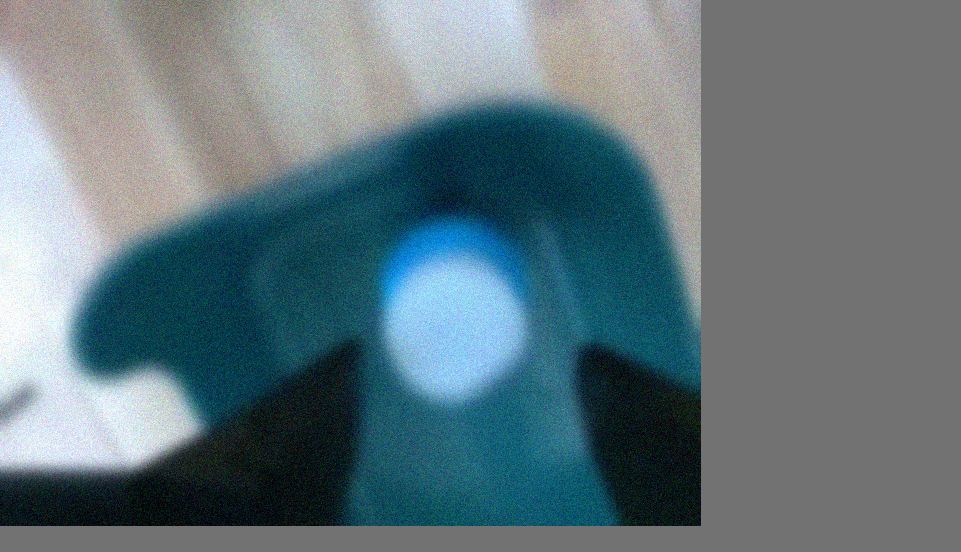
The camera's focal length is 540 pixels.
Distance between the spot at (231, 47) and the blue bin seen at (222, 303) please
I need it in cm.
8.9 centimetres.
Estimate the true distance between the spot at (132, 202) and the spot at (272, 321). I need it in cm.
6.9 centimetres.
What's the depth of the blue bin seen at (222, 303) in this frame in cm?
19.8 centimetres.
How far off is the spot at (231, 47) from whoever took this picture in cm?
19.6 centimetres.
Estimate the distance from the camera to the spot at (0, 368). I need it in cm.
24.6 centimetres.
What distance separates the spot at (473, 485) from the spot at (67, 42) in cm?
22.7 centimetres.
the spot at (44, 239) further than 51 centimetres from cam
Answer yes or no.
No.
